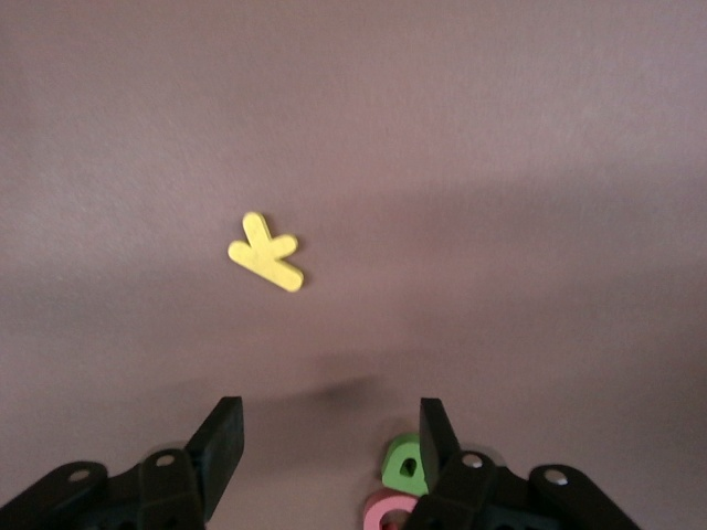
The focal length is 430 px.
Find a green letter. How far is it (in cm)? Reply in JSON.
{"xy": [405, 465], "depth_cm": 19.9}
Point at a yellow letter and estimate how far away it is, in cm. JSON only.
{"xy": [266, 252], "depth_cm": 17.9}
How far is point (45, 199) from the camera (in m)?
0.182
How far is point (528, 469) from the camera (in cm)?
20.5
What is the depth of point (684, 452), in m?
0.204
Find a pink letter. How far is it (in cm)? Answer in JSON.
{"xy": [383, 510], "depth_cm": 19.8}
